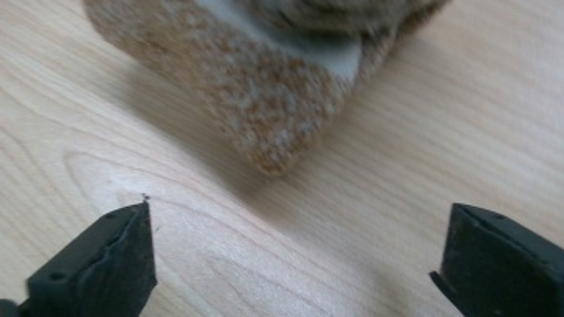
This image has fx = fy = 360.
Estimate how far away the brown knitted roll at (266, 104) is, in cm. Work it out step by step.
Actual span: about 4.1 cm
Edges: (266, 23), (266, 172)
Apparent span = 172 - 23 = 149 px
Depth = focal length * actual span / apparent span = 360 * 4.1 / 149 = 9.9 cm
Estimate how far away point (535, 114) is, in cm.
15.7
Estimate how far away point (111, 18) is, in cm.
12.0
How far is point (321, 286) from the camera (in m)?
0.12
